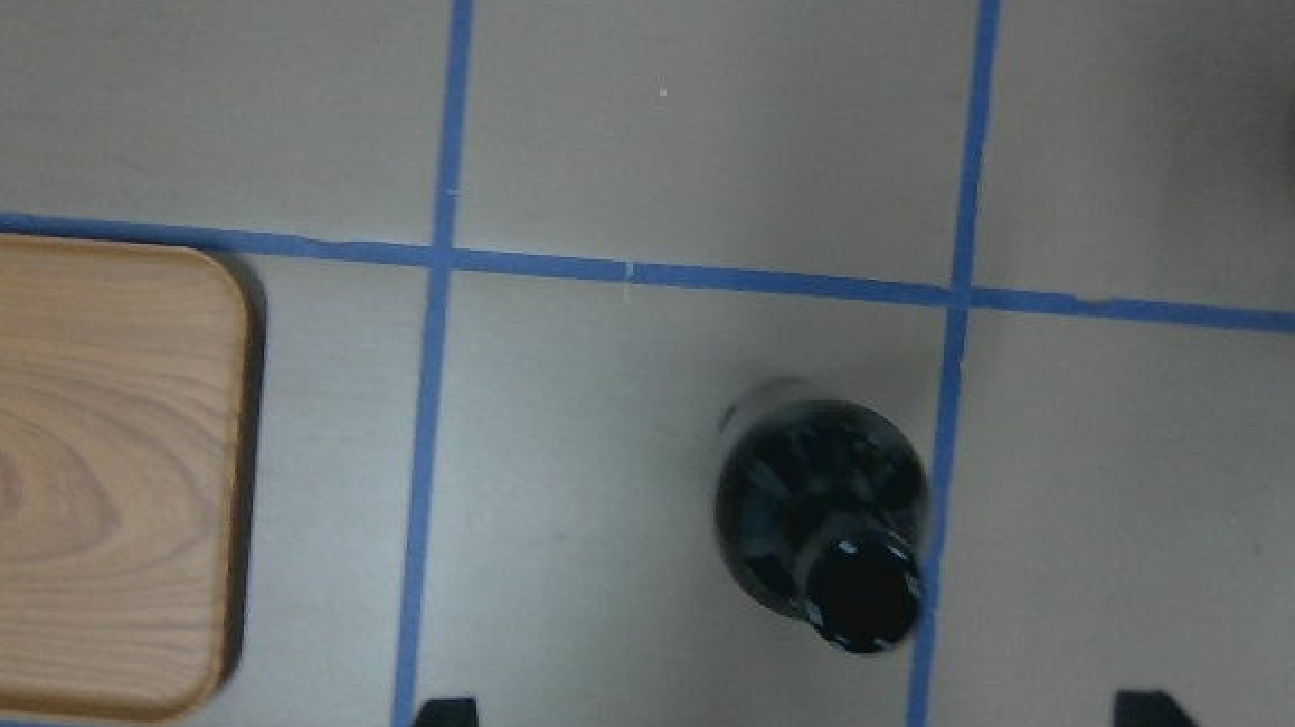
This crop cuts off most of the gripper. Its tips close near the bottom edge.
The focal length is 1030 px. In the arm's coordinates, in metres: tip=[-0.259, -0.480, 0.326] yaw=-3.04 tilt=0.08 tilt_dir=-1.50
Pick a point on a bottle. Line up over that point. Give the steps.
Bottle: at (824, 499)
Where the gripper would land: (748, 522)
Offset right in the picture ≈ 0.022 m
Offset up in the picture ≈ 0.010 m
Picture right, in the arm's axes = (cos(yaw), sin(yaw)) = (cos(-3.04), sin(-3.04)) = (-0.995, -0.101)
Picture up, in the arm's axes = (-sin(yaw), cos(yaw)) = (0.101, -0.995)
Move = offset right · picture right + offset up · picture up = 0.022 · (-0.995, -0.101) + 0.010 · (0.101, -0.995) = (-0.021, -0.012) m
Goal = tip + move = (-0.259, -0.480) + (-0.021, -0.012) = (-0.280, -0.492) m
Length of the move = √((-0.021)² + (-0.012)²) = 0.024 m
Lined up before the move (within 0.02 m)? 0.024 ≥ 0.02, so no
